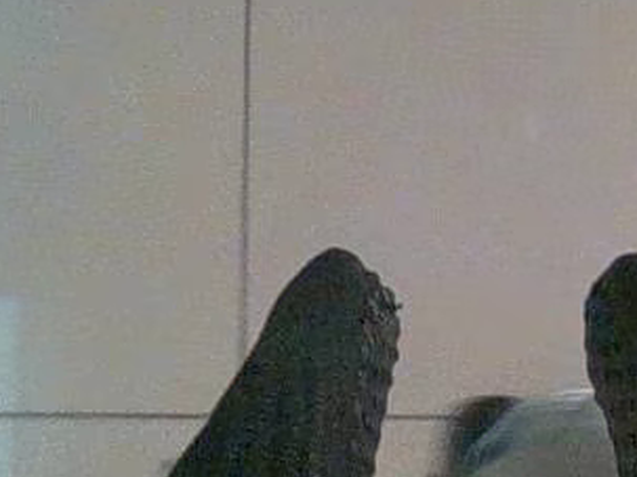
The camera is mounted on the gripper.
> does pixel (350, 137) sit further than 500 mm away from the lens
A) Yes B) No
A
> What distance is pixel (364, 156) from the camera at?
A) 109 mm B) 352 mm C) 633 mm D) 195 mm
C
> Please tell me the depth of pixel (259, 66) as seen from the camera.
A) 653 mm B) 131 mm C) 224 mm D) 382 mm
A
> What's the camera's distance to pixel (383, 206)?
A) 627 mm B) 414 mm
A
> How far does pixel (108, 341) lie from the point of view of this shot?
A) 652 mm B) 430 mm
A
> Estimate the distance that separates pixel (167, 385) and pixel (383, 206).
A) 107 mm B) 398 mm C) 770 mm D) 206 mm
D
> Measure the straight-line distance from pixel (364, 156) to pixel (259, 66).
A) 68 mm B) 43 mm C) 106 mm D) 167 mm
C
